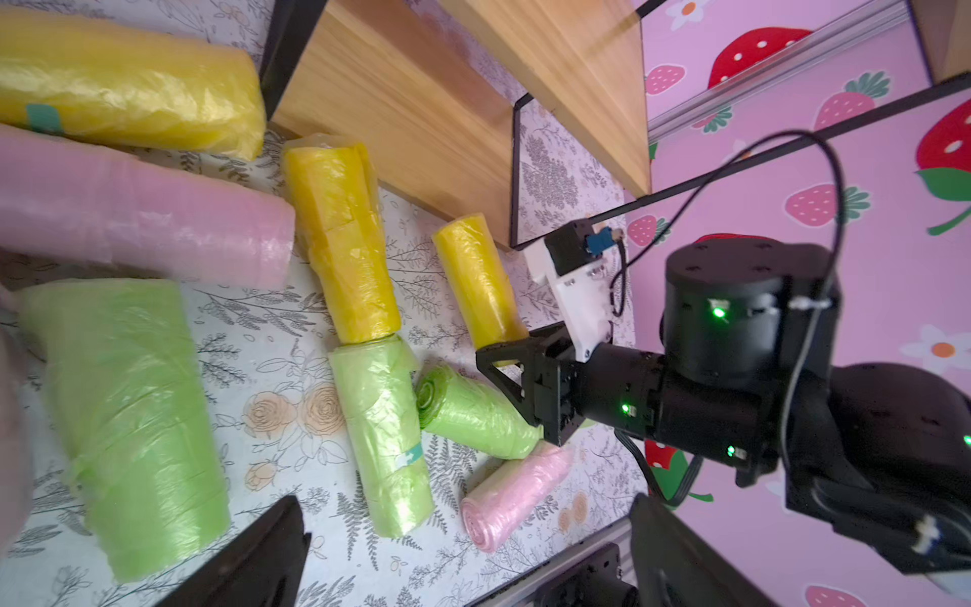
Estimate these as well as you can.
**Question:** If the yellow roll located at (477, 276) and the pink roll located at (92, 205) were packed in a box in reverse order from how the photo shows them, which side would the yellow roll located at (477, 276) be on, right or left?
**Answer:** left

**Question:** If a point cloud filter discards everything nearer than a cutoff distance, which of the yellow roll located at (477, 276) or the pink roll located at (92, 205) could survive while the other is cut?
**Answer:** the yellow roll

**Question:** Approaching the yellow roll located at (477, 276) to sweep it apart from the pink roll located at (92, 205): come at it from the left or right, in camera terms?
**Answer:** left

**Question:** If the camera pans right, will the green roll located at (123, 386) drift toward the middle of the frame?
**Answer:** no

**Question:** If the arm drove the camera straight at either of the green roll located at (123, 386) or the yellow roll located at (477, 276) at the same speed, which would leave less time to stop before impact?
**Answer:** the green roll

